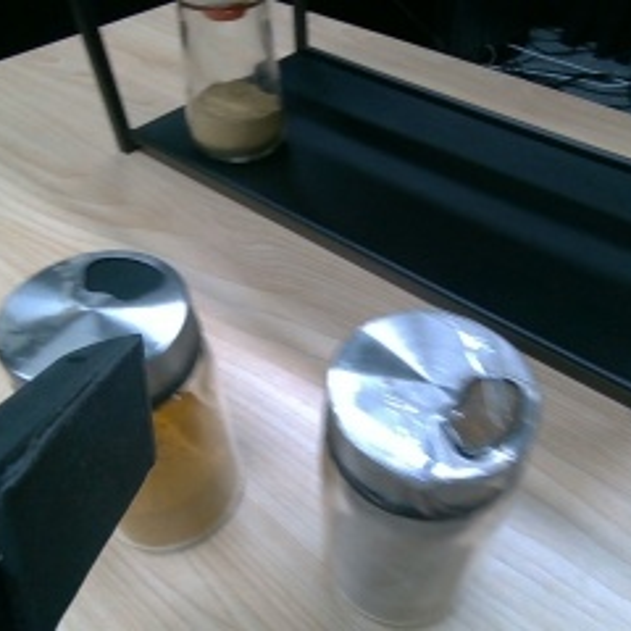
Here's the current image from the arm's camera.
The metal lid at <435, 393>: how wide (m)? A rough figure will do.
0.05 m or so.
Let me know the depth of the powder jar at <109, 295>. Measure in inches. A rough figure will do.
I'd say 6 in.
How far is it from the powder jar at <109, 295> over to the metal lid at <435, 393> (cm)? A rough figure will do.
That's roughly 9 cm.
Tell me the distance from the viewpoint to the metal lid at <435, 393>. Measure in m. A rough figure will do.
The depth is 0.14 m.
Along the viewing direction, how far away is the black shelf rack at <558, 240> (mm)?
The black shelf rack at <558, 240> sits about 331 mm away.
